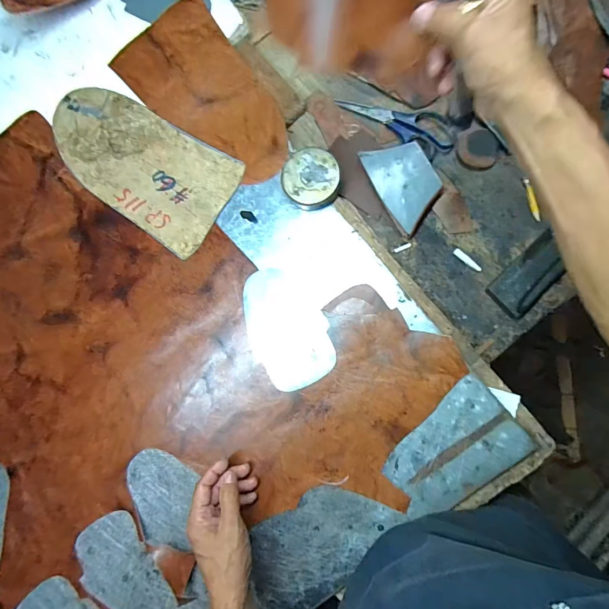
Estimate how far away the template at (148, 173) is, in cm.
51.2
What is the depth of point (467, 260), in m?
0.48
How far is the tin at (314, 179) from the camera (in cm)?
48.1
